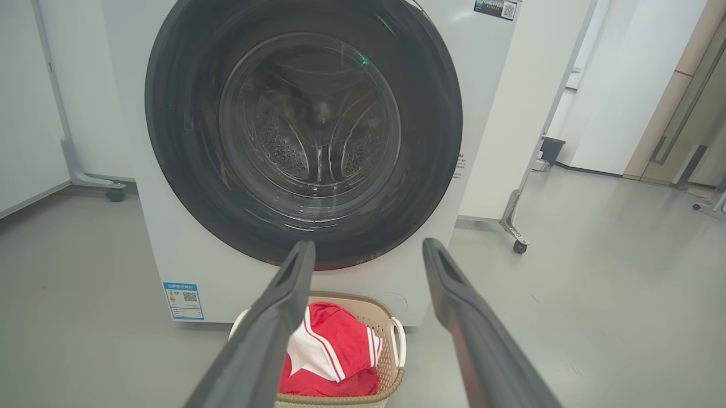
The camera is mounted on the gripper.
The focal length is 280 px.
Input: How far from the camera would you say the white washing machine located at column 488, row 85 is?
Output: Approx. 44.4 centimetres.
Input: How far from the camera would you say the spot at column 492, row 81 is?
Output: Approx. 44.2 centimetres.
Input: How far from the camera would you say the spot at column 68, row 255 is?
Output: Approx. 62.5 centimetres.
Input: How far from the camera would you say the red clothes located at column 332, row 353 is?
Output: Approx. 45.3 centimetres.
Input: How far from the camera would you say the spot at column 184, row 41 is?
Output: Approx. 36.1 centimetres.
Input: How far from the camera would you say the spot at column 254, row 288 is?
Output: Approx. 57.5 centimetres.
